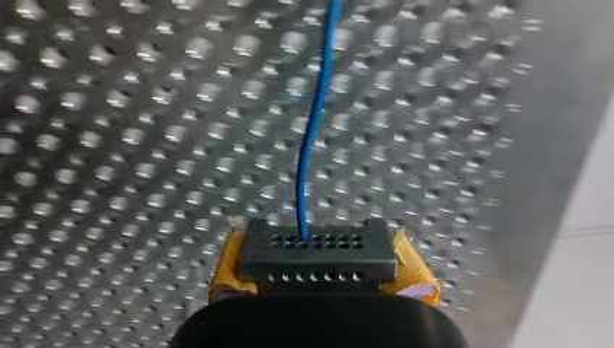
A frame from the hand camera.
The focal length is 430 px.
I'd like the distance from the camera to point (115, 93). 194 mm
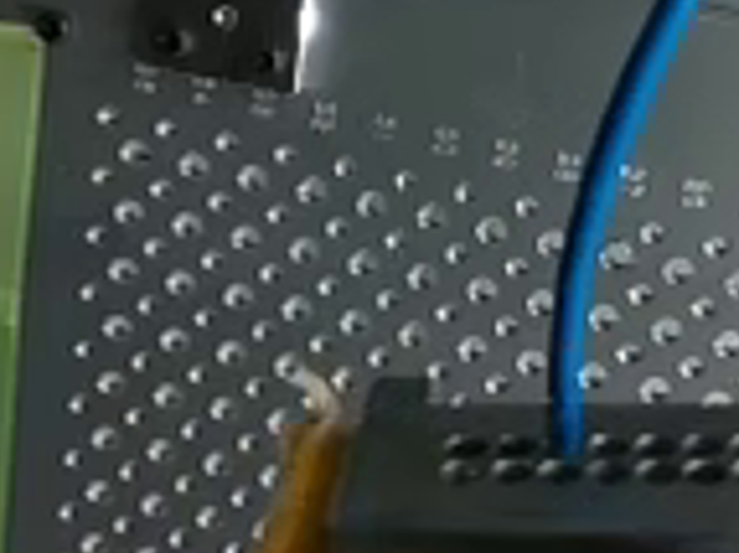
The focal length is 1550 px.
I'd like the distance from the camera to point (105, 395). 544 mm
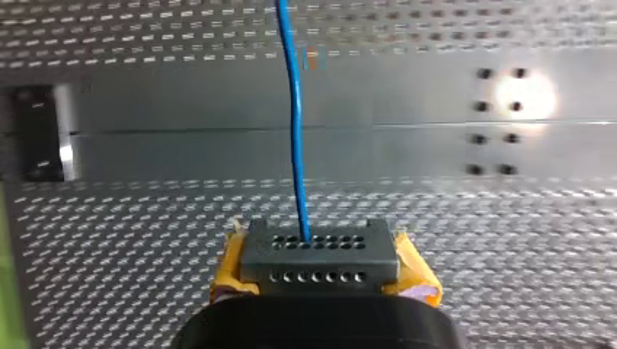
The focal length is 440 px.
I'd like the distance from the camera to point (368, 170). 437 mm
